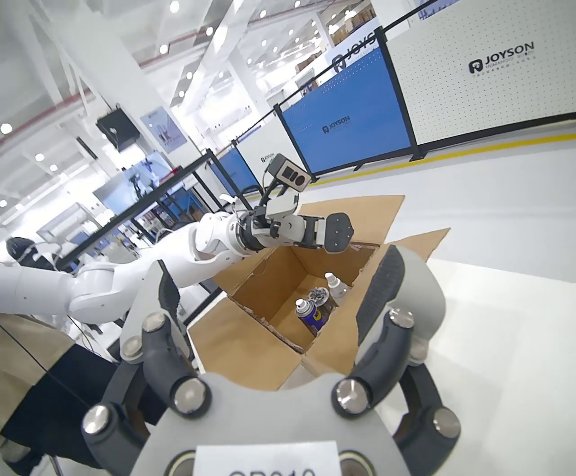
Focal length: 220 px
(1) I want to know how far the box @ [271, 288] is from the camera.
Options: 2 feet | 4 feet
Solution: 2 feet
(2) Find which of the blue spray can @ [311, 313] and point [405, 29] lies farther from the camera.
Options: the blue spray can @ [311, 313] | point [405, 29]
Solution: point [405, 29]
(3) Point [382, 144] is how far from the camera?
Options: 4 feet | 33 feet | 16 feet | 8 feet
Solution: 8 feet
(4) Give me the direct distance from point [266, 329] to point [428, 91].
Options: 8 feet | 3 feet | 5 feet | 2 feet
Solution: 8 feet
